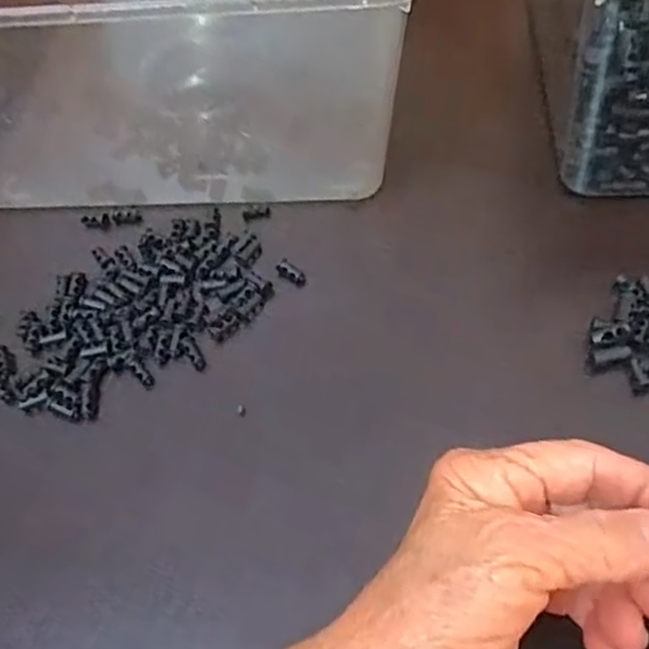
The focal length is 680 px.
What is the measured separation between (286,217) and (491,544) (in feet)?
0.83

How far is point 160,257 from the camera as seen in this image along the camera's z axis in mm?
396

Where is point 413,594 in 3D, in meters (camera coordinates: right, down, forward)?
(0.027, 0.082, 0.208)

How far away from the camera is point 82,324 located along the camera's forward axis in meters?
0.37

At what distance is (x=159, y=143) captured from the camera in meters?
0.44

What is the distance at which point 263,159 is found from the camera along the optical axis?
427mm

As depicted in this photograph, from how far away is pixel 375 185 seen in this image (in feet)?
1.34

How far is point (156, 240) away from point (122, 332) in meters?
0.06

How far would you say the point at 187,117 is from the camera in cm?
44.5

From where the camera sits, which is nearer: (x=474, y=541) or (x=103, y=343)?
(x=474, y=541)

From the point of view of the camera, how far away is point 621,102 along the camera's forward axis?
1.108 ft

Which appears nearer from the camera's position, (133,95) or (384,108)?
(384,108)

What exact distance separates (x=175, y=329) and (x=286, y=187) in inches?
4.42

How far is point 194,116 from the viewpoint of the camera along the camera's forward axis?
0.44 m

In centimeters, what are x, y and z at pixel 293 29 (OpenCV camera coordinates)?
(-2.0, -18.7, 43.6)

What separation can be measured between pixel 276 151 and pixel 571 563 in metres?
0.30

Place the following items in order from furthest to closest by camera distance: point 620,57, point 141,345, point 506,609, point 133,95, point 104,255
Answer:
point 133,95
point 104,255
point 141,345
point 620,57
point 506,609

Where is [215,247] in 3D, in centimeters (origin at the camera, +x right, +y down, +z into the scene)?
(-6.3, -4.5, 39.8)

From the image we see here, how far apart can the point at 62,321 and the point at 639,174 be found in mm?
331

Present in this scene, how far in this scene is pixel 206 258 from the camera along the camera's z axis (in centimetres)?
39.3

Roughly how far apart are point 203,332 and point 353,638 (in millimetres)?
198

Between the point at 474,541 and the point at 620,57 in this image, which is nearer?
the point at 474,541

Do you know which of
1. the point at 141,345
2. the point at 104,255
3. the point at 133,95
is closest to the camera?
the point at 141,345
